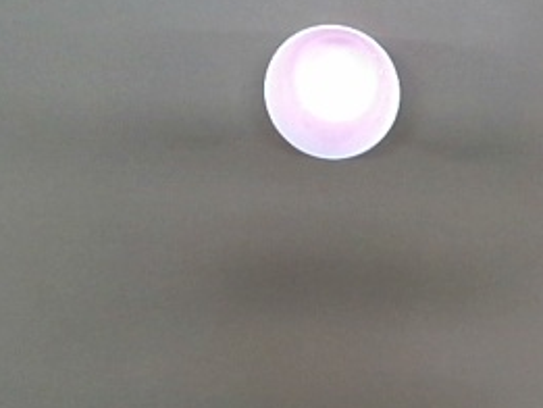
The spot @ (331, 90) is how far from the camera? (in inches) 19.1 inches
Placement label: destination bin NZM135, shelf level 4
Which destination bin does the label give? The label gives destination bin NZM135.
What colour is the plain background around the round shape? The background is grey.
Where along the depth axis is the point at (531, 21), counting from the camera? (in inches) 19.9 inches
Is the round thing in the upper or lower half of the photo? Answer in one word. Upper
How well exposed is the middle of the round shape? Overexposed and washed out
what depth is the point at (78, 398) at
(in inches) 24.2 inches
